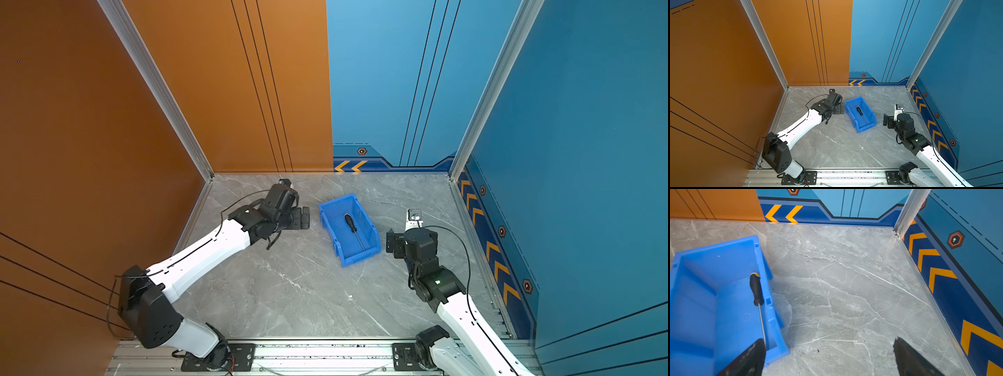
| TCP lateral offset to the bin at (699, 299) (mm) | 255 to the left |
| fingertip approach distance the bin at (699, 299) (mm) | 145 |
